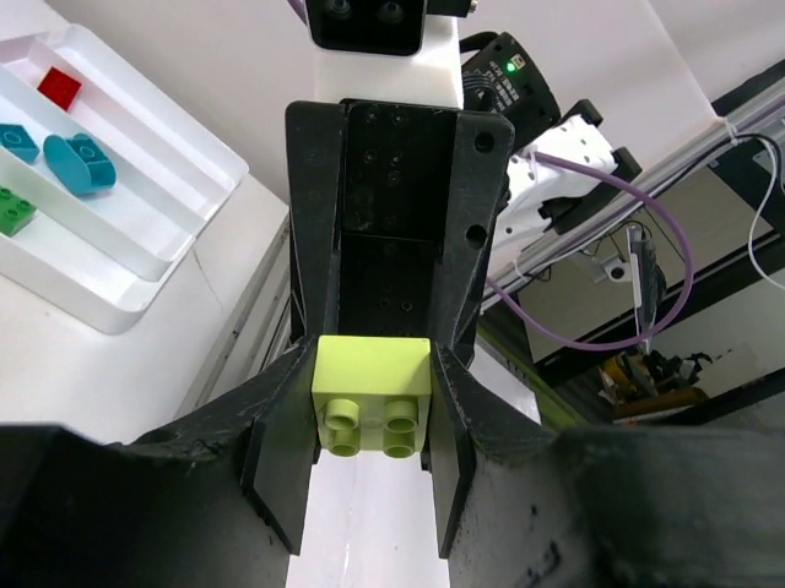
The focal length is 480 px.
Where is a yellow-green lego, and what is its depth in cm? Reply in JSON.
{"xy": [372, 380], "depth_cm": 12.8}
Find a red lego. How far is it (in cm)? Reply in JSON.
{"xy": [58, 86], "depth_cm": 52.5}
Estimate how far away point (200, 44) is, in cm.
68.3
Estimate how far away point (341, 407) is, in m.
0.127
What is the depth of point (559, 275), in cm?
400.9
